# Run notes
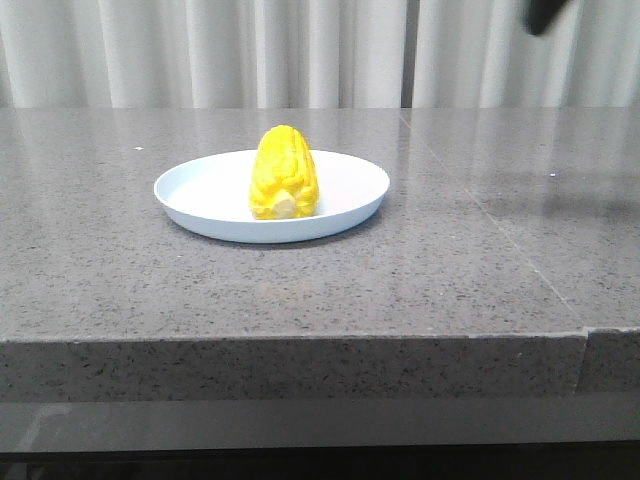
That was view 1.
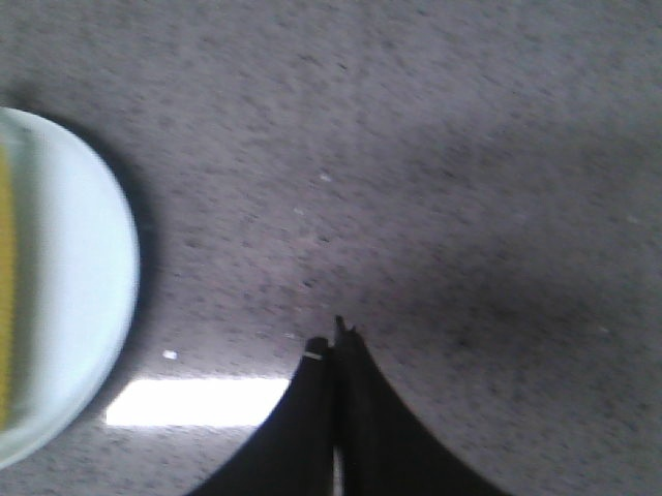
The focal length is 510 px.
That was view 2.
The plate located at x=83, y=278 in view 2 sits 26 cm from the camera.
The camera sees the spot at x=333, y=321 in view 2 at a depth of 25 cm.
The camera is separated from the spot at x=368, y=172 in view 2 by 26 cm.
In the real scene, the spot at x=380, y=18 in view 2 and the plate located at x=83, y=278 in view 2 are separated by 21 cm, point to point.
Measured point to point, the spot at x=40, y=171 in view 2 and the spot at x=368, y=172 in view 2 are 17 cm apart.
